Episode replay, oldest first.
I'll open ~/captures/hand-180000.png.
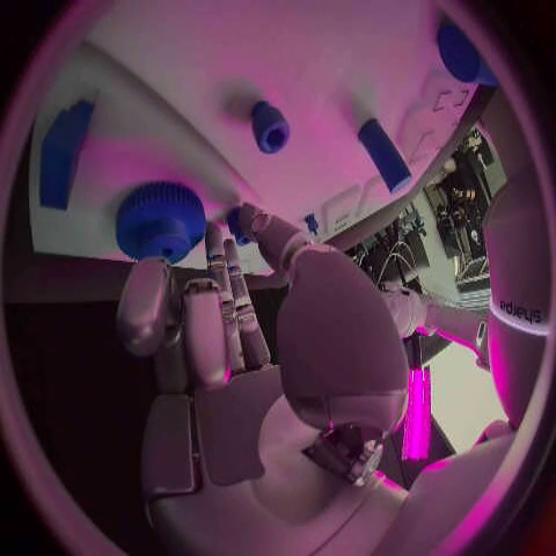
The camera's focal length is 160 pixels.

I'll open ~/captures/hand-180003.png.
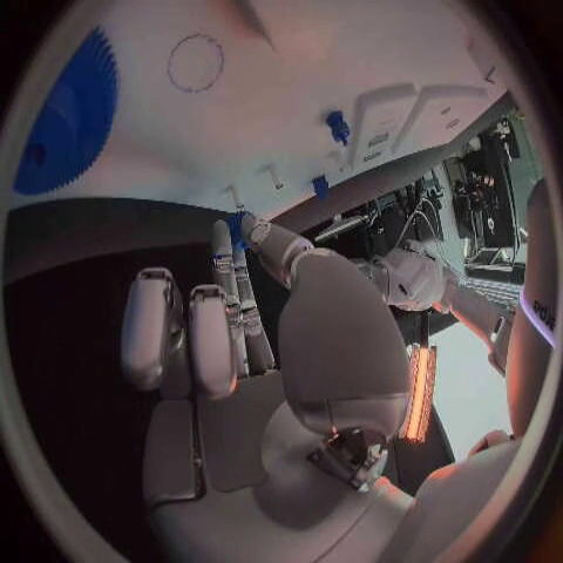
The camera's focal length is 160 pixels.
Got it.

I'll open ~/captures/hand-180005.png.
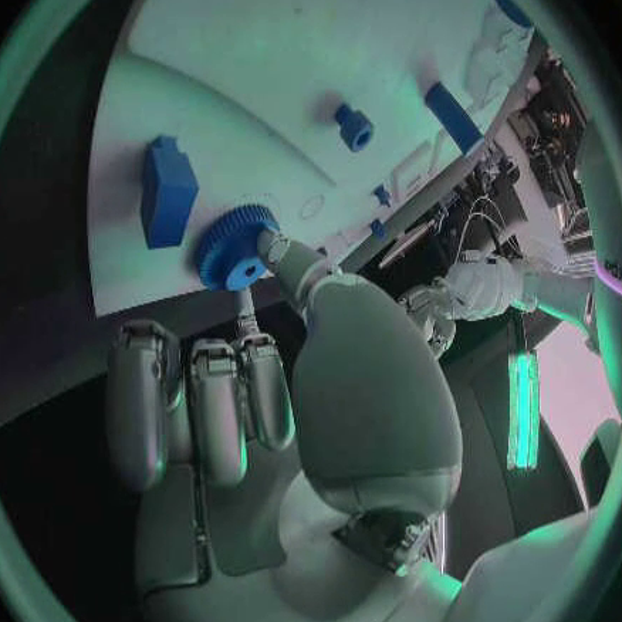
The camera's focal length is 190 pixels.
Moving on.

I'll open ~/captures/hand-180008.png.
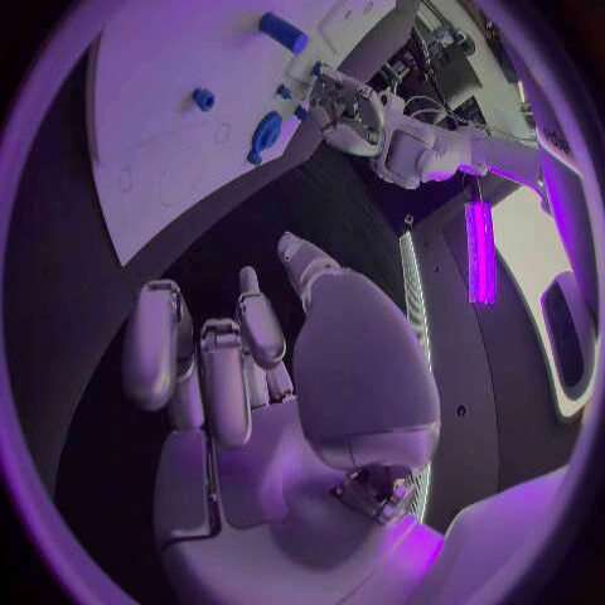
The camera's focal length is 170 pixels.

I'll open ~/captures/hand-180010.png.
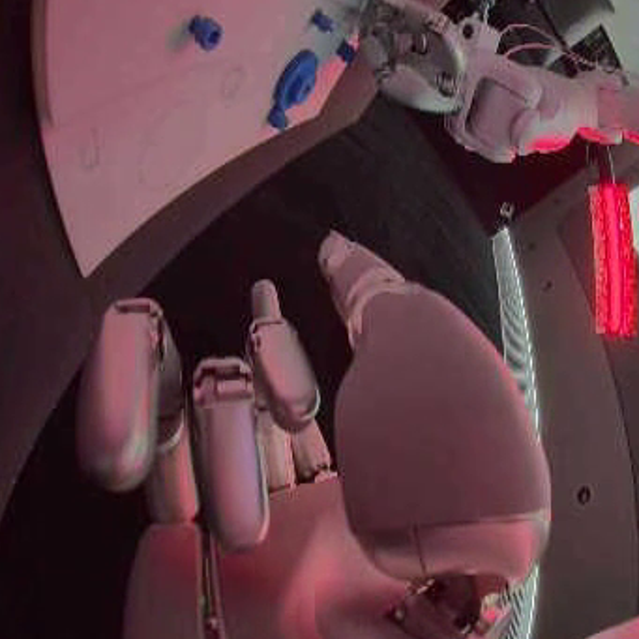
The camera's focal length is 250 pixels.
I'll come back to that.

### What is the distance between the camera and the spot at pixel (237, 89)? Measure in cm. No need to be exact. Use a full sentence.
The z-distance from the camera to the spot at pixel (237, 89) is 17 centimeters.

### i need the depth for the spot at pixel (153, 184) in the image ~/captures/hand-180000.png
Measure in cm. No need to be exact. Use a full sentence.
The distance between the camera and the spot at pixel (153, 184) in the image ~/captures/hand-180000.png comes out to 6 centimeters.

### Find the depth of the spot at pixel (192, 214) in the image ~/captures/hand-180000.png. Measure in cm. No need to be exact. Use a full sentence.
The spot at pixel (192, 214) in the image ~/captures/hand-180000.png sits 9 centimeters from the camera.

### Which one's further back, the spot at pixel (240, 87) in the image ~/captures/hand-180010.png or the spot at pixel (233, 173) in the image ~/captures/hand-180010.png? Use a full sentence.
Depth comparison of the spot at pixel (240, 87) in the image ~/captures/hand-180010.png and the spot at pixel (233, 173) in the image ~/captures/hand-180010.png: the farther is the spot at pixel (233, 173) in the image ~/captures/hand-180010.png.

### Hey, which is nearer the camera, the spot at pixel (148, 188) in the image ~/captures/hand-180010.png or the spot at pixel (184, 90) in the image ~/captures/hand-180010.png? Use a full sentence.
In the depth comparison of the spot at pixel (148, 188) in the image ~/captures/hand-180010.png and the spot at pixel (184, 90) in the image ~/captures/hand-180010.png, the closer one is the spot at pixel (184, 90) in the image ~/captures/hand-180010.png.

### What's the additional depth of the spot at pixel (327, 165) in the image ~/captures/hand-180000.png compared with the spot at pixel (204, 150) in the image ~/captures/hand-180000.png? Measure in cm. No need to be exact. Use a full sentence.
The additional distance from the camera to the spot at pixel (327, 165) in the image ~/captures/hand-180000.png, beyond the spot at pixel (204, 150) in the image ~/captures/hand-180000.png, is 4 centimeters.

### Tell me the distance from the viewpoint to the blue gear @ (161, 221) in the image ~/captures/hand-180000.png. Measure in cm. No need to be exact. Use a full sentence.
The blue gear @ (161, 221) in the image ~/captures/hand-180000.png has a depth from the camera of 7 centimeters.

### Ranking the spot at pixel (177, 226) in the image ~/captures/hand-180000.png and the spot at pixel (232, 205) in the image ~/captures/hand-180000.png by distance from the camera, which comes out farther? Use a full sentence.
Depth comparison of the spot at pixel (177, 226) in the image ~/captures/hand-180000.png and the spot at pixel (232, 205) in the image ~/captures/hand-180000.png: the farther is the spot at pixel (232, 205) in the image ~/captures/hand-180000.png.

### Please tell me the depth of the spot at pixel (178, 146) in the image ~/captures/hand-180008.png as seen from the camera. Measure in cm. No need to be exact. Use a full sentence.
Relative to the camera, the spot at pixel (178, 146) in the image ~/captures/hand-180008.png sits at a depth of 11 centimeters.

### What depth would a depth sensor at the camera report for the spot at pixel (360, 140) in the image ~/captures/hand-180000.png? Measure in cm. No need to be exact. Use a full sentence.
The distance between the camera and the spot at pixel (360, 140) in the image ~/captures/hand-180000.png comes out to 8 centimeters.

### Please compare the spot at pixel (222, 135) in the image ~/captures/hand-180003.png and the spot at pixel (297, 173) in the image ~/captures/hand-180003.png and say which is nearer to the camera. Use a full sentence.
Between the spot at pixel (222, 135) in the image ~/captures/hand-180003.png and the spot at pixel (297, 173) in the image ~/captures/hand-180003.png, the one that comes first in depth is the spot at pixel (222, 135) in the image ~/captures/hand-180003.png.

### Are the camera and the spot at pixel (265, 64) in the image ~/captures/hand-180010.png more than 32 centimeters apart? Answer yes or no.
no

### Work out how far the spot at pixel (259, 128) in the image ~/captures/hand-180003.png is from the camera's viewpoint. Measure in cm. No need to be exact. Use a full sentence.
The camera sees the spot at pixel (259, 128) in the image ~/captures/hand-180003.png at a depth of 9 centimeters.

